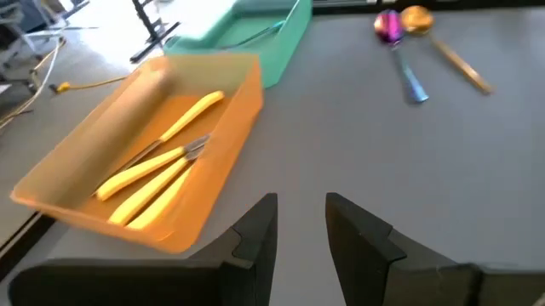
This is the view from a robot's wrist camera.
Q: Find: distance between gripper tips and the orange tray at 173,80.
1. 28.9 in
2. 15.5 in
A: 2. 15.5 in
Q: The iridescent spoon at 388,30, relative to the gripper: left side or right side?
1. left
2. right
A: 2. right
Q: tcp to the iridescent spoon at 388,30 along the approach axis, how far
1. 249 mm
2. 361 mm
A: 2. 361 mm
